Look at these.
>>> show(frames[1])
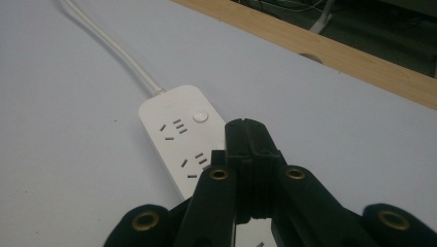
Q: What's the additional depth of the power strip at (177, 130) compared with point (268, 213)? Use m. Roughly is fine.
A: The difference in camera distance, the power strip at (177, 130) minus point (268, 213), is 0.13 meters.
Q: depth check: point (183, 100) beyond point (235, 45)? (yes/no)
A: no
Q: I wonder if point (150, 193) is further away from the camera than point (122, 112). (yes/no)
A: no
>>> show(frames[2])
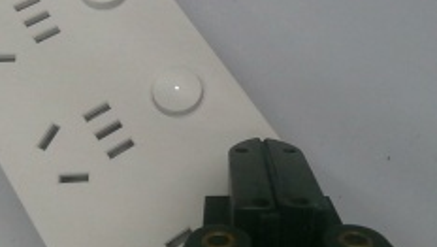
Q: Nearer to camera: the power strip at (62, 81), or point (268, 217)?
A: Comparing how far the power strip at (62, 81) and point (268, 217) are from the camera, the nearer is point (268, 217).
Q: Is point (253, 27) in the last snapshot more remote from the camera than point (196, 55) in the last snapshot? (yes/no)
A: yes
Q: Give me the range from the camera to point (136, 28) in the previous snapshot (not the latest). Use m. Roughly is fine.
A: The photo places point (136, 28) in the previous snapshot (not the latest) at a depth of 0.33 meters.
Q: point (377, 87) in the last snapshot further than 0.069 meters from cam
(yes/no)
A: yes
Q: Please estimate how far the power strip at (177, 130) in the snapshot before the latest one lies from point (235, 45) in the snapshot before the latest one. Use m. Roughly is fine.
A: Between the power strip at (177, 130) in the snapshot before the latest one and point (235, 45) in the snapshot before the latest one, the distance is 0.18 meters.
